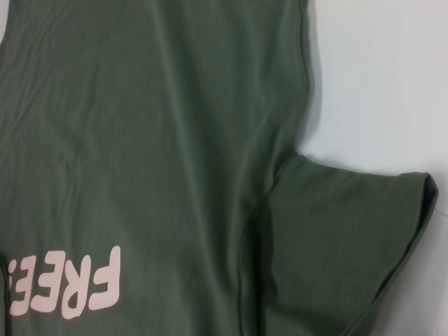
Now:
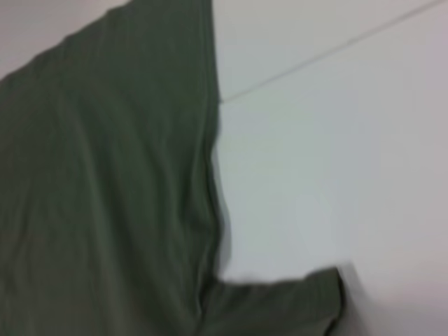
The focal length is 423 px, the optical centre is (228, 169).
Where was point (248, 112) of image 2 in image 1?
out of view
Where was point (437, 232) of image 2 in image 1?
out of view
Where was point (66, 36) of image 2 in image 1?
out of view
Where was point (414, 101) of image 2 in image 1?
out of view
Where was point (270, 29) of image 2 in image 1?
out of view
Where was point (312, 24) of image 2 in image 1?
out of view
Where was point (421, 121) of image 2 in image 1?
out of view
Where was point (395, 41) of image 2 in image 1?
out of view
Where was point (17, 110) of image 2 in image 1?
out of view
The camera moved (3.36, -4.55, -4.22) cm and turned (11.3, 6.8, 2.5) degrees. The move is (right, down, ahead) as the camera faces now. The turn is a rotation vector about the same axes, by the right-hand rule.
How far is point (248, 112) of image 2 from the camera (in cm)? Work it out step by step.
Same point in image 1: out of view, so can't triangulate
Estimated depth ≈ 37.3 cm
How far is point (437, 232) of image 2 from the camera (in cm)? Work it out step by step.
Same point in image 1: out of view, so can't triangulate
Estimated depth ≈ 25.0 cm
